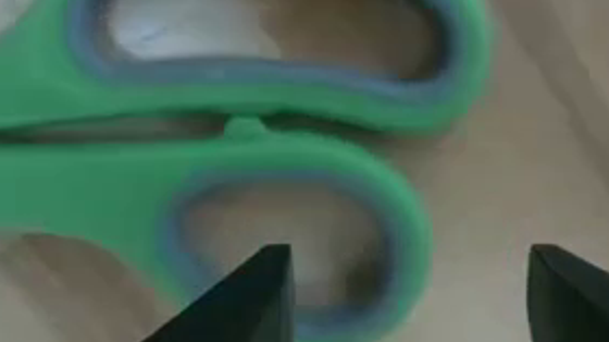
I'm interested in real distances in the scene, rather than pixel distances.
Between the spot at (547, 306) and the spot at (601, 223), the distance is four centimetres.
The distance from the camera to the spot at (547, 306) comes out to ten centimetres.
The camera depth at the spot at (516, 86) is thirteen centimetres.
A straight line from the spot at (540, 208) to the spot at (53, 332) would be nine centimetres long.
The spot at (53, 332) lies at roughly fourteen centimetres from the camera.
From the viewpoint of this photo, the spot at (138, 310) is thirteen centimetres away.
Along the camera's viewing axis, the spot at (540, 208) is thirteen centimetres out.
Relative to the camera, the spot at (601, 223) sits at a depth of thirteen centimetres.
